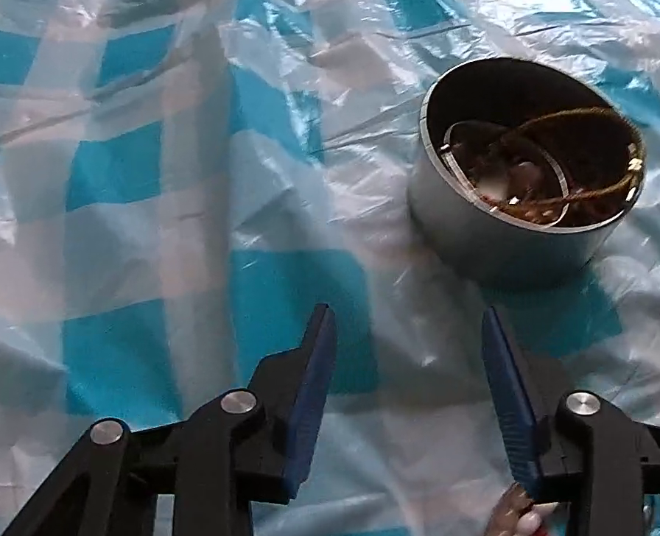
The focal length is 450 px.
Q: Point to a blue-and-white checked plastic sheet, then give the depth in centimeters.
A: x=113, y=180, 21.6 cm
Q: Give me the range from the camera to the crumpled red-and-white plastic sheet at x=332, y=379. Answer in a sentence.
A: I can't answer that: there isn't a crumpled red-and-white plastic sheet in the photo.
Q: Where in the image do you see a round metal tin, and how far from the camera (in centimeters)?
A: x=503, y=238, 15.3 cm
